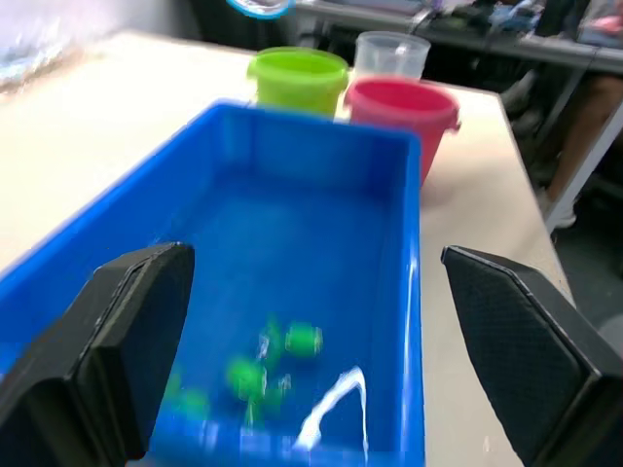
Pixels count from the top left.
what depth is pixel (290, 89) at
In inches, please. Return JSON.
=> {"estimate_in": 16.0}
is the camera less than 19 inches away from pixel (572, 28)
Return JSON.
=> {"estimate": false}
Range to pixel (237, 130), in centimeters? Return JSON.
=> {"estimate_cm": 36.8}
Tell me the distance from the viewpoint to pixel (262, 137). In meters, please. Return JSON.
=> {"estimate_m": 0.367}
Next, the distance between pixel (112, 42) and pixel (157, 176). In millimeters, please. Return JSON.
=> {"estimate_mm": 715}
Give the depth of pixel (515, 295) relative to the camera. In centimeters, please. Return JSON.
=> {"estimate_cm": 6.9}
